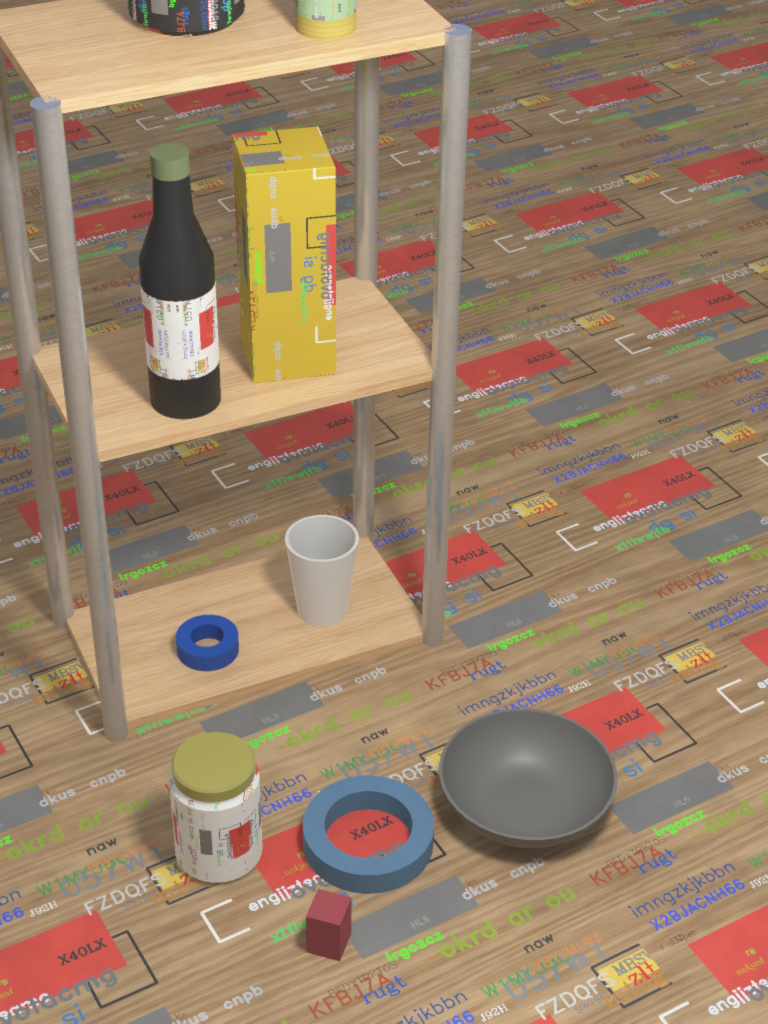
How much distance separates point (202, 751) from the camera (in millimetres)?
1491

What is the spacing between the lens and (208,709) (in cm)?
169.1

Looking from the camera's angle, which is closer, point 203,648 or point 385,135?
point 203,648

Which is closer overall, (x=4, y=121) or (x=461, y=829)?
(x=4, y=121)

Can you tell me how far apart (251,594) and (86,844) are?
342 mm

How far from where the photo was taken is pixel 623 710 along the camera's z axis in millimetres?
1697

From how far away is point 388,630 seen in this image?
5.790ft

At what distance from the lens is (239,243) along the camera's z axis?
1.522 meters

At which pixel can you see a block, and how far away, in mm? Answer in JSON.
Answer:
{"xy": [328, 924], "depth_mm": 1442}

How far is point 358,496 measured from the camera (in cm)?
184.4

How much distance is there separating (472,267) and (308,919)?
43.32 inches

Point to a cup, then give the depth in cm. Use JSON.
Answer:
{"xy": [322, 567], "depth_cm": 170.7}

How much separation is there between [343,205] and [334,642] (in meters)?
0.882

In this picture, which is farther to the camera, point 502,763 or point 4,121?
point 502,763

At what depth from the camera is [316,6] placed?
1344 millimetres

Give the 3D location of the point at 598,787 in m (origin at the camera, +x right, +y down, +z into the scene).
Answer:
(0.189, 0.243, 1.590)

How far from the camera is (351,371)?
1.564 m

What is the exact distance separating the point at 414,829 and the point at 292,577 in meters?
0.311

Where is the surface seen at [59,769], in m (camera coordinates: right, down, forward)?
(-0.293, 0.233, 1.629)
